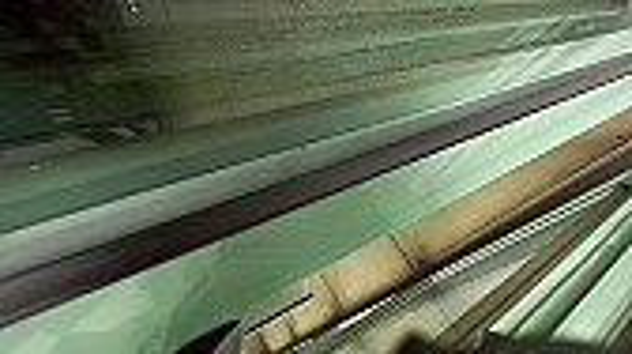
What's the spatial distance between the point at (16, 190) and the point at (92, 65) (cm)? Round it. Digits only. 5
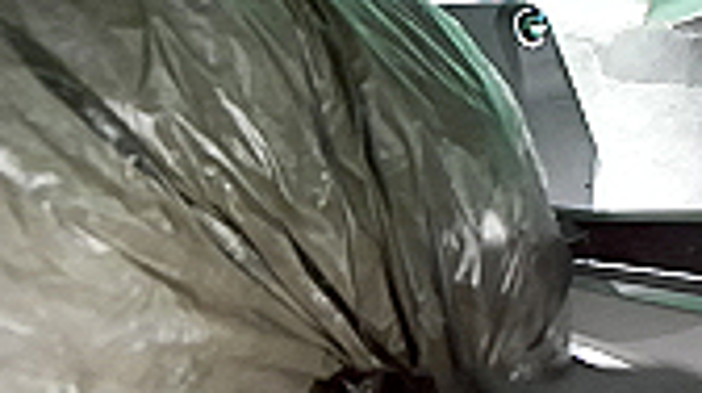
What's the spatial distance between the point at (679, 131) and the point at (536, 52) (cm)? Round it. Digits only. 82
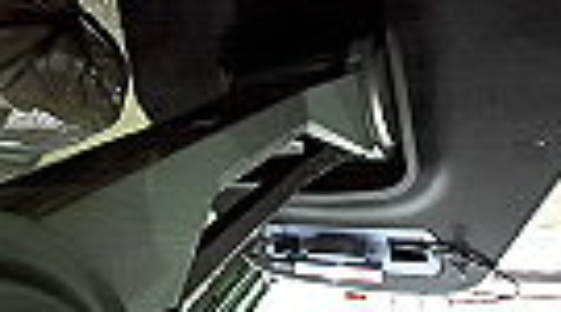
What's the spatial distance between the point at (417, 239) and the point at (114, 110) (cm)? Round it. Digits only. 40
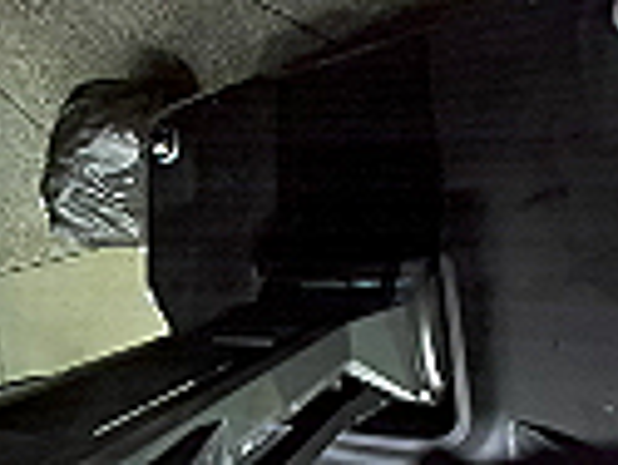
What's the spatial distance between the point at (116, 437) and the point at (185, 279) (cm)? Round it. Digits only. 44
